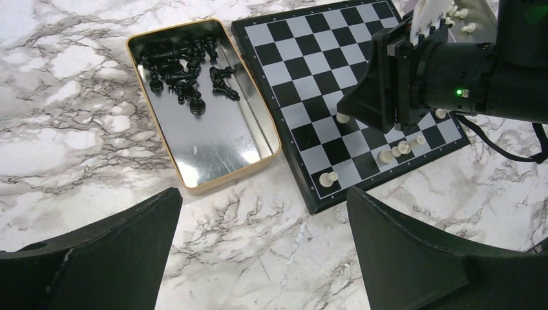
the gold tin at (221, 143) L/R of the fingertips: left
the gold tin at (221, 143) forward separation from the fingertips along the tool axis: 6.2 in
